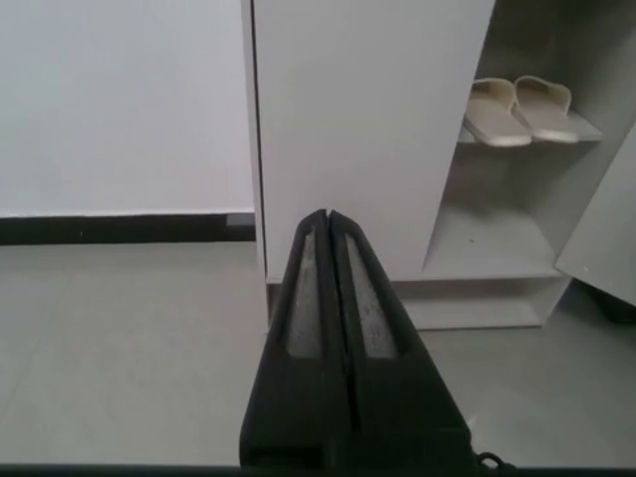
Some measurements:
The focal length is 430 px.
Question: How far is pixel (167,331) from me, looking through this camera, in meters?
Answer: 0.693

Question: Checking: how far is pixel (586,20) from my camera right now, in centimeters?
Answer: 60.5

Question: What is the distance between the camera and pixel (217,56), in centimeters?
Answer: 64.3

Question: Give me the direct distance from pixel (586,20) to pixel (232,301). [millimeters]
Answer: 663

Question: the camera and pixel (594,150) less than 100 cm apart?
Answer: yes

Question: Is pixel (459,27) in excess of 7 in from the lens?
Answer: yes

